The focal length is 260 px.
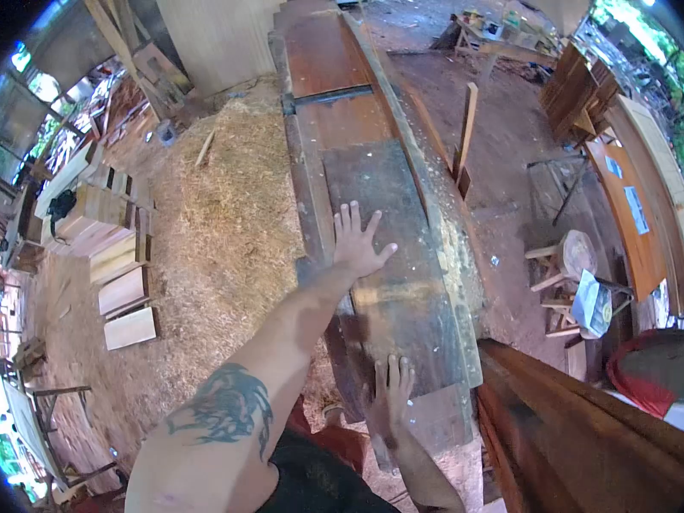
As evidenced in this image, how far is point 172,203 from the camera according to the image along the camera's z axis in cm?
152.0

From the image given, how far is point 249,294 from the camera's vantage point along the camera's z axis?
1.40 m

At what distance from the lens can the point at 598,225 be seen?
6.181ft

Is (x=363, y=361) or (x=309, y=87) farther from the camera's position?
(x=309, y=87)

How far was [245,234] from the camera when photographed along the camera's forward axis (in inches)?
51.77

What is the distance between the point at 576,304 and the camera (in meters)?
1.25

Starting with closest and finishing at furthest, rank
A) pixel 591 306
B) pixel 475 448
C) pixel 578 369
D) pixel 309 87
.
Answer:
1. pixel 309 87
2. pixel 475 448
3. pixel 591 306
4. pixel 578 369

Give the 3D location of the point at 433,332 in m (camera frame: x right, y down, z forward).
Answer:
(0.215, 0.178, 0.576)

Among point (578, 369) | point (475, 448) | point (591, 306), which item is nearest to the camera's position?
point (475, 448)

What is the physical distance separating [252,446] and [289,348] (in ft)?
0.46

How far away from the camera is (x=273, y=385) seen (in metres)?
0.24

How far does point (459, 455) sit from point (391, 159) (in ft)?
5.07

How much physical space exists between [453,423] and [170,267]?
1736mm

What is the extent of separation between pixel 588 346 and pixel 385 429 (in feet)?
7.66

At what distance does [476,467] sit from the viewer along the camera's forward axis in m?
1.01

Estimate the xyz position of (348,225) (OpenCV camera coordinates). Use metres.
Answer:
(0.015, -0.073, 0.622)

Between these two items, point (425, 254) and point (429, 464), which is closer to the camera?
point (429, 464)

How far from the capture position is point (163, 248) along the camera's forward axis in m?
1.56

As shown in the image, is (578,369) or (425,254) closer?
(425,254)

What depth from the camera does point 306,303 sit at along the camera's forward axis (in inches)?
15.34

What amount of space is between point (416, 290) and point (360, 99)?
0.69 meters

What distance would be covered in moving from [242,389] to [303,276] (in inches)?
18.42

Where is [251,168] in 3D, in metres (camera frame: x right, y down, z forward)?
(-0.468, -0.454, 1.253)
